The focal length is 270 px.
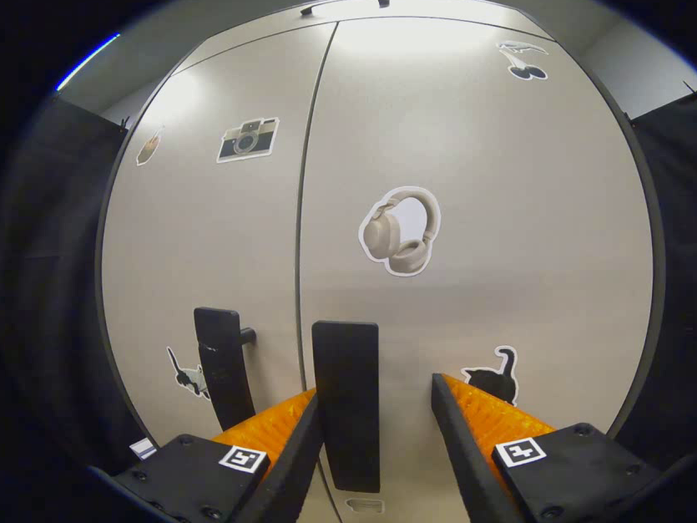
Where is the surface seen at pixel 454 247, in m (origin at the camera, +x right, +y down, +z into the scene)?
(0.058, -0.009, 0.138)

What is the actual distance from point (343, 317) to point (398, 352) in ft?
0.129

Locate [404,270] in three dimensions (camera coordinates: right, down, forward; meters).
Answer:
(0.031, 0.005, 0.144)

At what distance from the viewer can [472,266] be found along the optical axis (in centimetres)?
13.6

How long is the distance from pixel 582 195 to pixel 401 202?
123 mm

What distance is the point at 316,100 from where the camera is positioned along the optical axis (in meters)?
0.163

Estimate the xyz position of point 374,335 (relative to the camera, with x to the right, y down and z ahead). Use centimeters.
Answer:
(1.1, 3.7, 11.3)

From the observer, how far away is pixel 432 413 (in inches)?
5.39

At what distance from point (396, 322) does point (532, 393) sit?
10.8 centimetres

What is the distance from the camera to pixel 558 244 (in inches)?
4.83

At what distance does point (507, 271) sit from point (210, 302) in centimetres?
19.5

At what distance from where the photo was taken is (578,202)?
0.392ft

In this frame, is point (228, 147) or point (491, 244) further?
point (228, 147)

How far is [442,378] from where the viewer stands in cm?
13.0

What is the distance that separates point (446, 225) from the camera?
0.140 meters

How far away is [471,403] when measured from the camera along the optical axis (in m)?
0.098

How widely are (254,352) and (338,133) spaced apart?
173 mm

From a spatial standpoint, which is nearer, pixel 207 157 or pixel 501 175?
pixel 501 175

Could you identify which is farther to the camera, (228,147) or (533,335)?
(228,147)

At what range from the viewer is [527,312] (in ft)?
0.414
